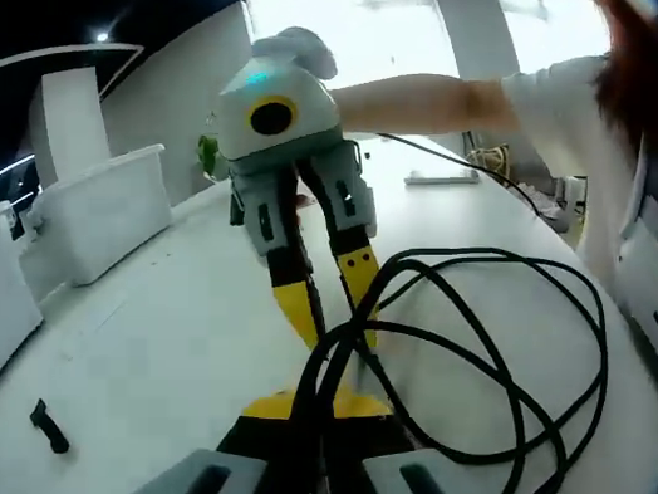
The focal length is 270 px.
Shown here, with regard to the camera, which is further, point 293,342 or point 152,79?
point 152,79

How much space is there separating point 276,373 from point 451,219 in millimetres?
274

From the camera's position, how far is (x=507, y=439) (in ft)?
0.27

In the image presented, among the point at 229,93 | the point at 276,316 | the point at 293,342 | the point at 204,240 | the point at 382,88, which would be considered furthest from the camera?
the point at 204,240

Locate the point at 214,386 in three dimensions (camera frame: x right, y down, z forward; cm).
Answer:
(-7.9, 9.6, 15.4)

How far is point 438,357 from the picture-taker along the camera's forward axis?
143 mm

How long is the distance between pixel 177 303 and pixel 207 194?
0.89 meters

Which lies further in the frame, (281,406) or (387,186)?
(387,186)

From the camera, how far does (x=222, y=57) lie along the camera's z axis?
199.6 centimetres

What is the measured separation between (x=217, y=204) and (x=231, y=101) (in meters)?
0.71

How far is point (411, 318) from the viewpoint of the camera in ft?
0.59

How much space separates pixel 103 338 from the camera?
0.22m

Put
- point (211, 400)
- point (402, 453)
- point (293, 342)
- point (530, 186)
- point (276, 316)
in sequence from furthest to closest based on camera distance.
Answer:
point (530, 186) > point (276, 316) > point (293, 342) > point (211, 400) > point (402, 453)

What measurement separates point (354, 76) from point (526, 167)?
1.56 meters

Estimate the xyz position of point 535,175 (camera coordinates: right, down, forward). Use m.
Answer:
(1.131, -0.408, 1.091)

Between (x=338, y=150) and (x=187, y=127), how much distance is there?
9.796 feet

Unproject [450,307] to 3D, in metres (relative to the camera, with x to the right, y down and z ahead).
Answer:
(0.090, 0.044, 0.180)

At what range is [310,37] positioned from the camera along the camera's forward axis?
0.13 meters

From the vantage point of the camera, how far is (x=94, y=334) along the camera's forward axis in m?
0.23

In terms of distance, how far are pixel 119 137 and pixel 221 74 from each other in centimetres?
191.5

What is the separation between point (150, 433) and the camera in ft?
0.38

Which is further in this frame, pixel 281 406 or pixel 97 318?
pixel 97 318

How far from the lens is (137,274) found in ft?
1.27
